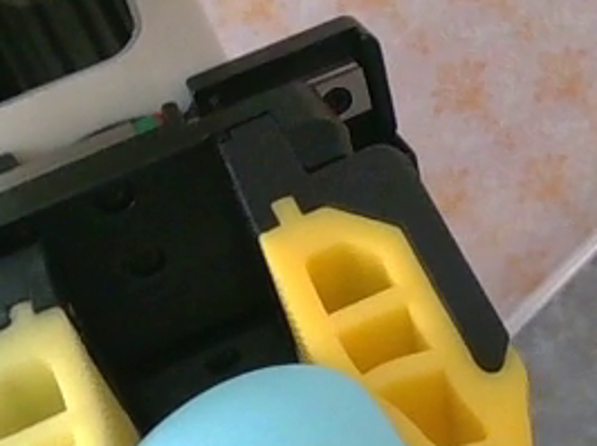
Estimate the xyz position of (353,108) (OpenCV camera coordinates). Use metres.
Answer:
(0.010, -0.021, 0.164)

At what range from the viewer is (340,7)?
2.310ft

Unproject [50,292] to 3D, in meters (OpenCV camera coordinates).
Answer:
(-0.036, 0.010, 0.129)

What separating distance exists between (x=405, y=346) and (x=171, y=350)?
0.179ft

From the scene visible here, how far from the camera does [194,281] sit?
6.14 inches

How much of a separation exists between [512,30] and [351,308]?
666 millimetres

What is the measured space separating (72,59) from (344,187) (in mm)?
43

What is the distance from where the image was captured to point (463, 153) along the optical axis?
775mm

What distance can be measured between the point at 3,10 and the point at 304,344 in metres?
0.059

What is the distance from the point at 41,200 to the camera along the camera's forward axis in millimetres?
142

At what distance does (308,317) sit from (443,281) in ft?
0.065

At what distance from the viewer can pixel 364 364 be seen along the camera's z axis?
0.124 m

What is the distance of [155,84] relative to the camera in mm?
158

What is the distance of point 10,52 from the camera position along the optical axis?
0.119m

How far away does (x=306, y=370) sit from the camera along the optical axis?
10.5 cm

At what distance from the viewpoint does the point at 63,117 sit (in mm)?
156

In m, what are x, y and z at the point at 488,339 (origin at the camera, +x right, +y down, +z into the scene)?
(0.026, 0.016, 0.120)
